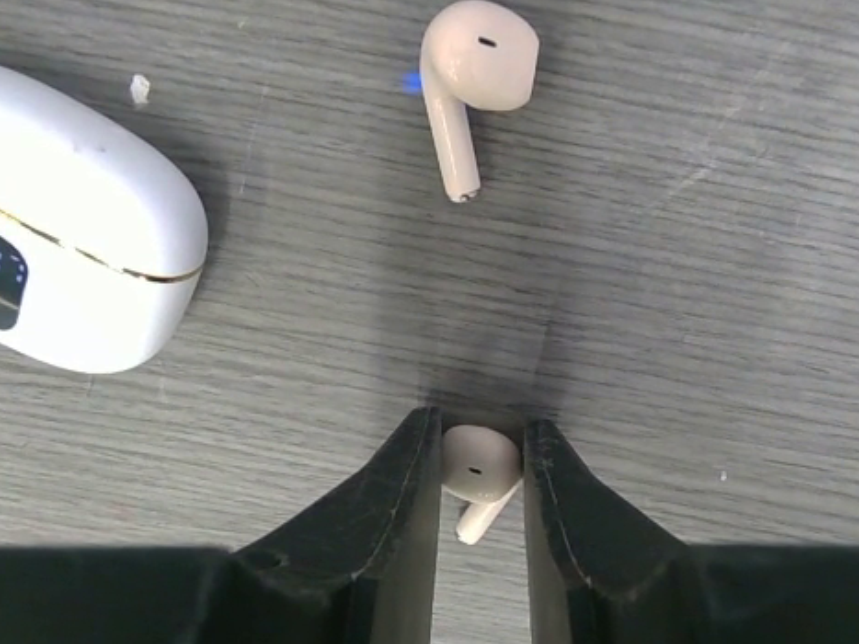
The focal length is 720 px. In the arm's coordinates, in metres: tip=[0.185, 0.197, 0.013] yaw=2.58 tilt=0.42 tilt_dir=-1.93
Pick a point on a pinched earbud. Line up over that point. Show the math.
Pinched earbud: at (477, 460)
Where the gripper would land: (480, 439)
Gap right in the picture: about -0.001 m
Gap up in the picture: about -0.003 m
Picture right, in the arm's axes = (cos(yaw), sin(yaw)) = (cos(2.58), sin(2.58)) = (-0.846, 0.533)
Picture up, in the arm's axes = (-sin(yaw), cos(yaw)) = (-0.533, -0.846)
Move = gap right * picture right + gap up * picture up = -0.001 * (-0.846, 0.533) + (-0.003) * (-0.533, -0.846) = (0.002, 0.002) m
New position = tip + move = (0.185, 0.197) + (0.002, 0.002) = (0.187, 0.199) m
Length of the move = sqrt(0.002^2 + 0.002^2) = 0.003 m
Already lined up (within 0.02 m)? 0.003 < 0.02, so yes
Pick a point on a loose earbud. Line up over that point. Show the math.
Loose earbud: at (477, 69)
Where the gripper would land: (480, 439)
Gap right in the picture: about 0.001 m
Gap up in the picture: about 0.072 m
Picture right, in the arm's axes = (cos(yaw), sin(yaw)) = (cos(2.58), sin(2.58)) = (-0.846, 0.533)
Picture up, in the arm's axes = (-sin(yaw), cos(yaw)) = (-0.533, -0.846)
Move = gap right * picture right + gap up * picture up = 0.001 * (-0.846, 0.533) + 0.072 * (-0.533, -0.846) = (-0.039, -0.060) m
New position = tip + move = (0.185, 0.197) + (-0.039, -0.060) = (0.146, 0.137) m
Length of the move = sqrt((-0.039)^2 + (-0.060)^2) = 0.072 m
Already lined up (within 0.02 m)? 0.072 >= 0.02, so no
